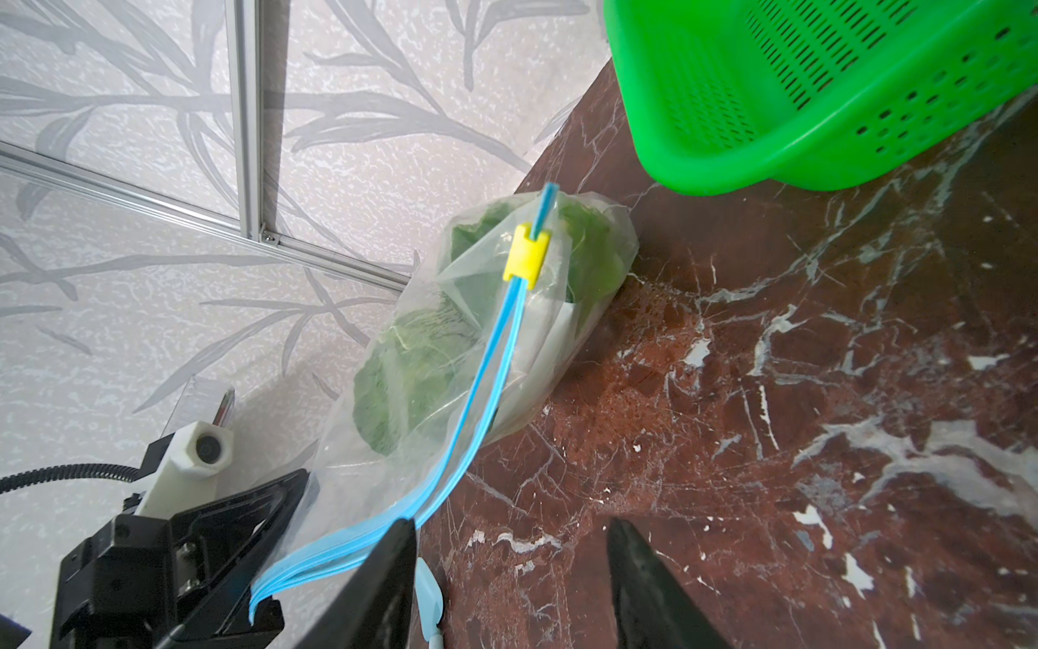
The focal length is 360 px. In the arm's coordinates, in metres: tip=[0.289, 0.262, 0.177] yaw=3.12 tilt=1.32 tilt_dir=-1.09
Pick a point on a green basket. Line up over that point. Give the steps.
Green basket: at (715, 104)
Spot straight below the gripper: (839, 551)
Error right in the picture ≈ 0.043 m, after correcting for the viewing angle (in raw pixels, the point is left of the landing spot)
Error up in the picture ≈ 0.225 m
Picture right, in the arm's axes = (cos(yaw), sin(yaw)) = (cos(3.12), sin(3.12)) = (-1.000, 0.022)
Picture up, in the arm's axes = (-sin(yaw), cos(yaw)) = (-0.022, -1.000)
Move = error right × picture right + error up × picture up = 0.043 × (-1.000, 0.022) + 0.225 × (-0.022, -1.000) = (-0.048, -0.224) m
Target = tip + move = (0.289, 0.262) + (-0.048, -0.224) = (0.241, 0.038) m
Length of the move = √((-0.048)² + (-0.224)²) = 0.229 m
Lined up before the move (within 0.02 m)? 0.229 ≥ 0.02, so no
